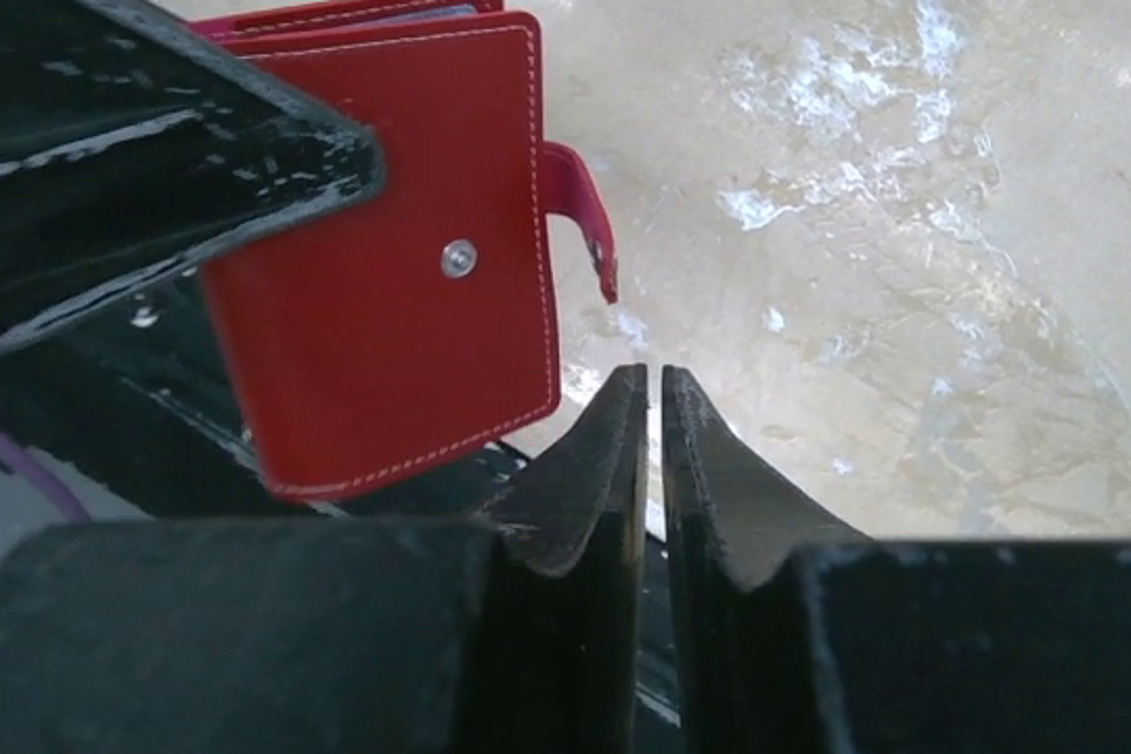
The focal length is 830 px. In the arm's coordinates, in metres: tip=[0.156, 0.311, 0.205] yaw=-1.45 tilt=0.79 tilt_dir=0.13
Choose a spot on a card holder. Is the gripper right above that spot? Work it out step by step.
Card holder: at (388, 327)
Spot straight below the gripper: (664, 289)
Gap right in the image ≈ -0.059 m
Gap up in the image ≈ 0.007 m (measured in the arm's xy plane; from this camera angle, the point appears below the landing spot)
Image right, in the arm's axes = (cos(yaw), sin(yaw)) = (cos(-1.45), sin(-1.45)) = (0.121, -0.993)
Image up, in the arm's axes = (-sin(yaw), cos(yaw)) = (0.993, 0.121)
Move = gap right · image right + gap up · image up = -0.059 · (0.121, -0.993) + 0.007 · (0.993, 0.121) = (0.000, 0.059) m
Goal = tip + move = (0.156, 0.311) + (0.000, 0.059) = (0.156, 0.370) m
Distance to move = √(0.000² + 0.059²) = 0.059 m
Lined up (within 0.02 m)? 0.059 ≥ 0.02, so no
